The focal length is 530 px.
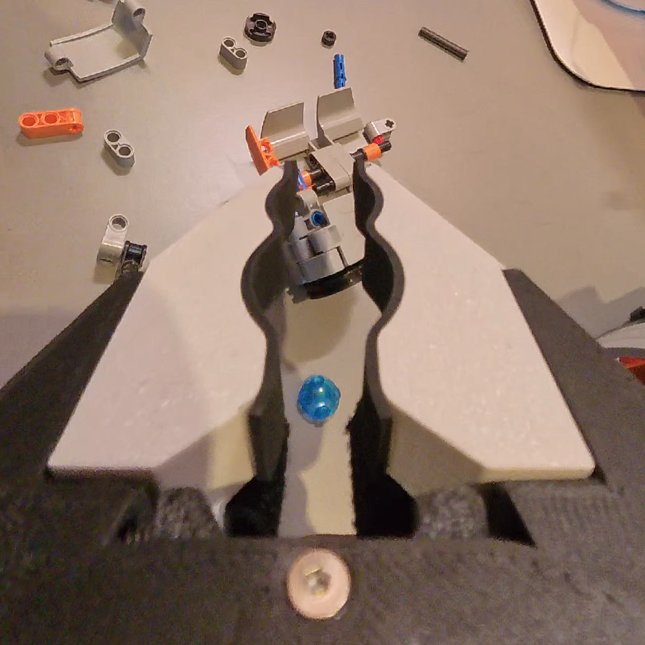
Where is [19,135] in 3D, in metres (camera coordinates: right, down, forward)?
(-0.126, -0.078, 0.208)

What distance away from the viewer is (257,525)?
7.84 inches

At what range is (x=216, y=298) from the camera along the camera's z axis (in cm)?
8.8

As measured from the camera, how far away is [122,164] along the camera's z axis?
0.705ft

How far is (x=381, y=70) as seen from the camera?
0.270m

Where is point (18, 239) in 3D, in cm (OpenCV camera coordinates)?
(-11.6, -3.3, 19.9)

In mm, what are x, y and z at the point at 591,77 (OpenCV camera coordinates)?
(170, -156, 310)

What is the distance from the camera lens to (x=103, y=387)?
0.076m

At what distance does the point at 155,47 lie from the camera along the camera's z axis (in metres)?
0.236

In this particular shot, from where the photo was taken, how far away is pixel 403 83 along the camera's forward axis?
0.272m

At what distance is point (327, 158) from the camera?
0.230 metres

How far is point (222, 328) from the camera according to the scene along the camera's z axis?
0.084 metres
